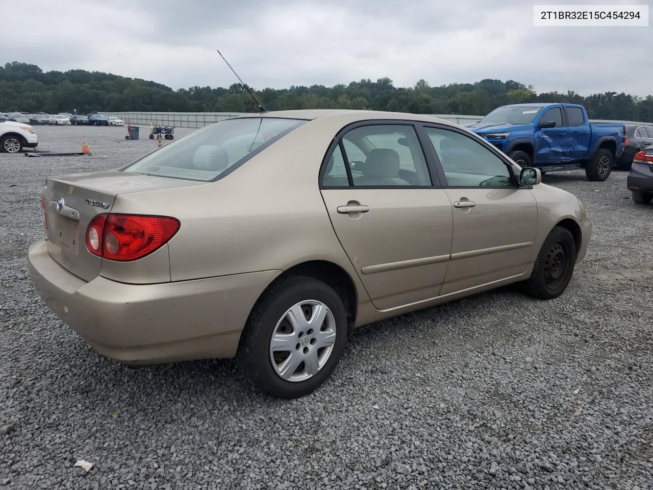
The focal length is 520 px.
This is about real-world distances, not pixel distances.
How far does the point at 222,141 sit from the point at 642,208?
31.3 ft

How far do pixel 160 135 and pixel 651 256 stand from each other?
30.9 meters

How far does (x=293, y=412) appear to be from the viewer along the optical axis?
9.14 ft

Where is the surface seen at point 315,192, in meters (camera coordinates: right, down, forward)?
(-0.06, -0.29, 2.88)

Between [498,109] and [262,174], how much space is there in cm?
1142

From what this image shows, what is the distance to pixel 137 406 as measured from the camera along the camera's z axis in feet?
9.14

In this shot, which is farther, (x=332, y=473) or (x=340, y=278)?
(x=340, y=278)

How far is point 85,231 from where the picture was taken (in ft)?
8.30

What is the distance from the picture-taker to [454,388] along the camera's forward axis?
10.1ft

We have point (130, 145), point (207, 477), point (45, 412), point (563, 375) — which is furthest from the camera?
point (130, 145)

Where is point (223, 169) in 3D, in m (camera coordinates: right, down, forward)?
(-0.56, -0.41, 2.81)

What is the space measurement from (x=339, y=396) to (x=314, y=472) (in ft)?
2.19

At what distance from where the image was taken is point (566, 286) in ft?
16.0

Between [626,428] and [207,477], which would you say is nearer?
[207,477]

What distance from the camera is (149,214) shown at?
234cm

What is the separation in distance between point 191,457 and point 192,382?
0.70m

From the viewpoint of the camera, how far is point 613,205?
10.2 m

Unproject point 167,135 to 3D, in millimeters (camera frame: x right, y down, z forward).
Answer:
(-10294, -7099, 33438)

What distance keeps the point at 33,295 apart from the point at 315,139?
290 cm

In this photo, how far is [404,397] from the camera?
116 inches

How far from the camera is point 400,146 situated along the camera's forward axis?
3604mm

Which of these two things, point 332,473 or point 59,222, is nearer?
point 332,473

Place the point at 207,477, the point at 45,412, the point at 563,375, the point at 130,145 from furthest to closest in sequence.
1. the point at 130,145
2. the point at 563,375
3. the point at 45,412
4. the point at 207,477
